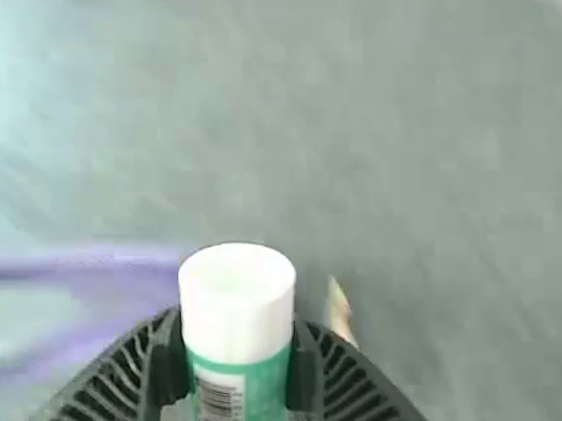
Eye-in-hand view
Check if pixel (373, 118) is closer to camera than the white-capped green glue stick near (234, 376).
no

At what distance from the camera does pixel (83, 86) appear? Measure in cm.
About 47.2 cm.

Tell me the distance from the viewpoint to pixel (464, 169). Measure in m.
Roughly 0.403 m.

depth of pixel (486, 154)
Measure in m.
Close to 0.406 m.

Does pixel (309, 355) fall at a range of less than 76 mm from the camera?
no

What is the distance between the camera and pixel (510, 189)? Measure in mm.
Roughly 393 mm from the viewpoint.

